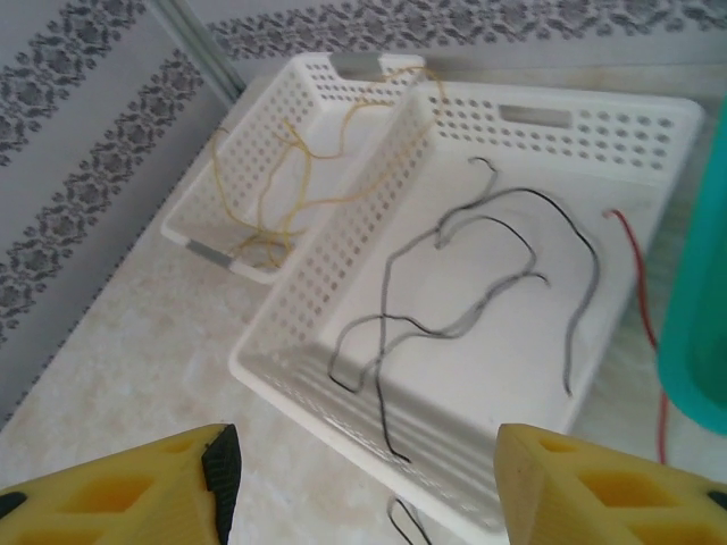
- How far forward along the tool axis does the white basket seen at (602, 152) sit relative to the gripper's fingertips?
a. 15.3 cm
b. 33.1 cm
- b
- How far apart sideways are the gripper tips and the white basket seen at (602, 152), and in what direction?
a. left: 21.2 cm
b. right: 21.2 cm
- b
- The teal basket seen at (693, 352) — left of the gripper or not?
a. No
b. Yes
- a
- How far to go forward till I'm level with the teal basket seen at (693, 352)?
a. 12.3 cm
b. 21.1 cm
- a
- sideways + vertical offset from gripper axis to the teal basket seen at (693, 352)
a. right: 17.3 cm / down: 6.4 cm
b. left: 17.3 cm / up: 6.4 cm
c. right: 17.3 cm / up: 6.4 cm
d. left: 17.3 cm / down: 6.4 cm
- a
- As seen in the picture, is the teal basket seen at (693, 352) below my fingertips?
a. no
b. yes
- a
